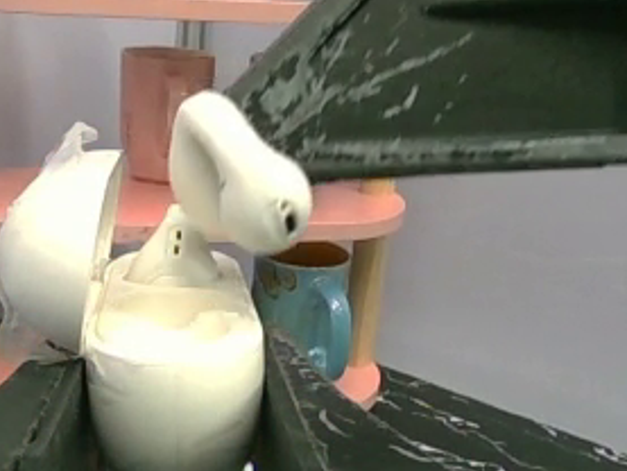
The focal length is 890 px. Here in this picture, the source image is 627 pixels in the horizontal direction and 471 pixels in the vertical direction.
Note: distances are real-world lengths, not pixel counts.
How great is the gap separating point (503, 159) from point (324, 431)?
1.99 inches

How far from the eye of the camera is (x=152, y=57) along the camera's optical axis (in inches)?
28.80

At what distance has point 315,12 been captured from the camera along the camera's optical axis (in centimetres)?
12.4

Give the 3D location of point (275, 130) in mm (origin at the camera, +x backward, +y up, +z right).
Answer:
(-123, 15, -6)

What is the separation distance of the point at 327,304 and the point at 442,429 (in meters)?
0.175

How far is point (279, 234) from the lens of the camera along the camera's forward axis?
116 millimetres

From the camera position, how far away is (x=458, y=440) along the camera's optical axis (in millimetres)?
797

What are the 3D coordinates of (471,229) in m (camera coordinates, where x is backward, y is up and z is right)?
(-0.914, 0.006, 0.155)

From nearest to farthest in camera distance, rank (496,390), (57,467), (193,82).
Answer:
(57,467) < (193,82) < (496,390)

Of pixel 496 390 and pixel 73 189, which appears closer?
pixel 73 189

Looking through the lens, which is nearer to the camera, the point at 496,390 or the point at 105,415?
the point at 105,415

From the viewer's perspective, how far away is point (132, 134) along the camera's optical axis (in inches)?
29.95

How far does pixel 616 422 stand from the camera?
85.8 centimetres

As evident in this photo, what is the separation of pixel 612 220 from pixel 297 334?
310 mm

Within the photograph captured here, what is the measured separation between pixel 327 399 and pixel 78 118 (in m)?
0.897

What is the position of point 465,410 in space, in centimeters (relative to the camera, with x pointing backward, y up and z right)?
(-85.5, -16.4, 13.9)

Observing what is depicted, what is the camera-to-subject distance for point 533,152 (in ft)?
0.419

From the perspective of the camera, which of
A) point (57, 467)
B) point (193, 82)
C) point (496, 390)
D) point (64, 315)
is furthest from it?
point (496, 390)

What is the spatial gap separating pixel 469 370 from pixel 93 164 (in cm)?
83.8

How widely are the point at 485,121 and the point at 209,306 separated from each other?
0.048m

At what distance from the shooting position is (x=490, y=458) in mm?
774

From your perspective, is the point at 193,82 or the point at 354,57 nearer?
the point at 354,57

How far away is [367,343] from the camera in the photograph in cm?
84.2
